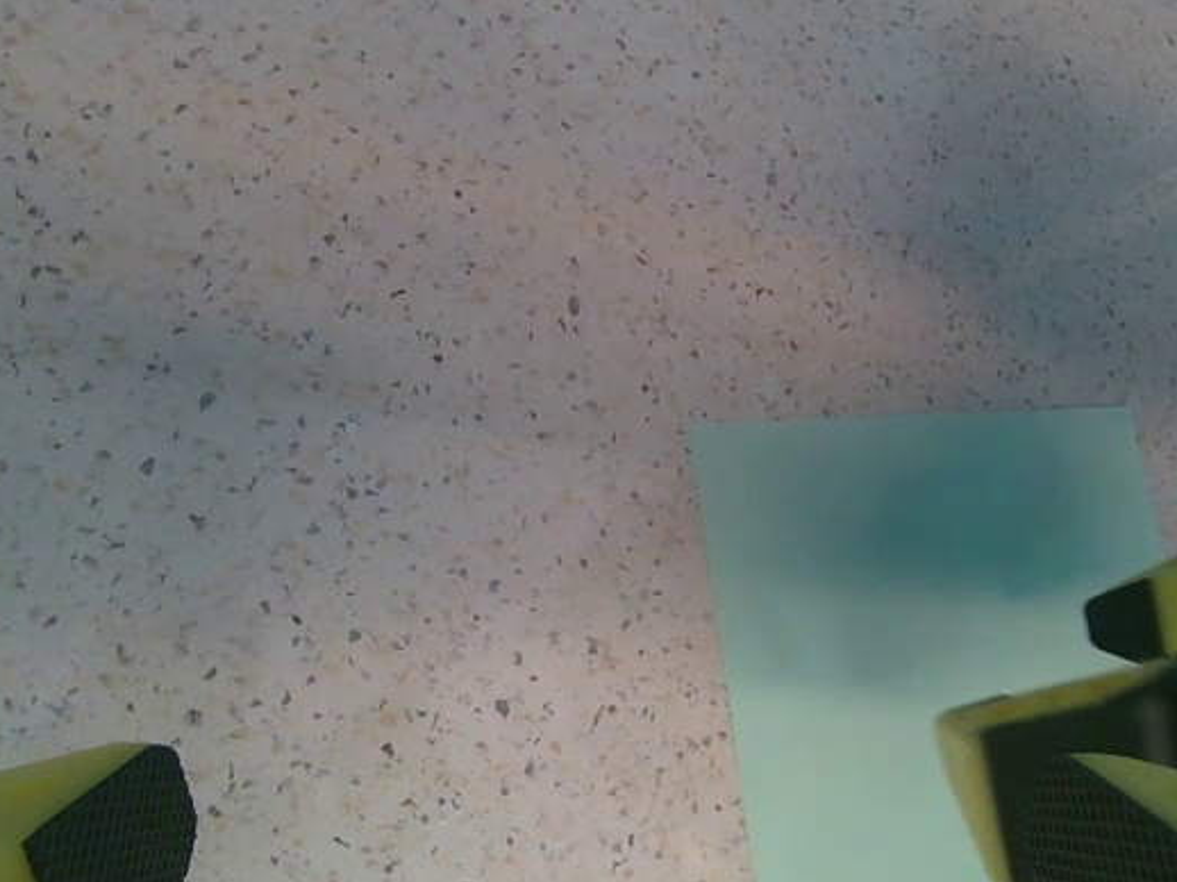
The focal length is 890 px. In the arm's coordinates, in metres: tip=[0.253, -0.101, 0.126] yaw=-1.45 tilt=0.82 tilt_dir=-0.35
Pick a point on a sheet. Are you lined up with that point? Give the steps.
Sheet: at (894, 674)
Spot straight below the gripper: (380, 731)
Offset right in the image ~ 0.148 m
Offset up in the image ~ 0.013 m
Image right, in the arm's axes = (cos(yaw), sin(yaw)) = (cos(-1.45), sin(-1.45)) = (0.121, -0.993)
Image up, in the arm's axes = (-sin(yaw), cos(yaw)) = (0.993, 0.121)
Move = offset right * image right + offset up * image up = 0.148 * (0.121, -0.993) + 0.013 * (0.993, 0.121) = (0.031, -0.145) m
Goal = tip + move = (0.253, -0.101) + (0.031, -0.145) = (0.284, -0.246) m
Length of the move = sqrt(0.031**2 + (-0.145)**2) = 0.148 m
Lined up (within 0.02 m)? 0.148 >= 0.02, so no
